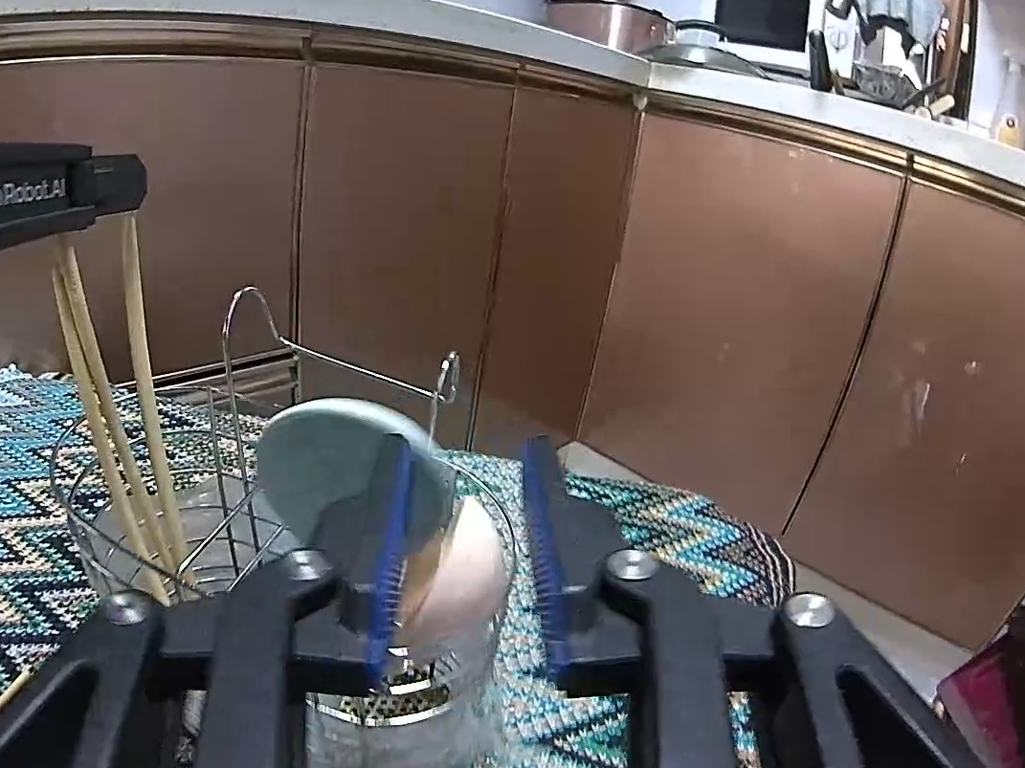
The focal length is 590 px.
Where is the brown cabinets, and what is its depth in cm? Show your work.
Location: (453, 225)
Edges: (380, 370), (414, 74)
Apparent span = sqrt((414 - 380)**2 + (370 - 74)**2) = 298 px
Physical span ~ 34.8 cm
Distance from the camera = focal length * physical span / apparent span = 590 * 34.8 / 298 = 68.9 cm
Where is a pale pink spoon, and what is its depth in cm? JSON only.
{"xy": [477, 582], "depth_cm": 13.4}
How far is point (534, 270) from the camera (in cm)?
85.5
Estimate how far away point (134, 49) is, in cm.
39.4
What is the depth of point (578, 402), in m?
1.079
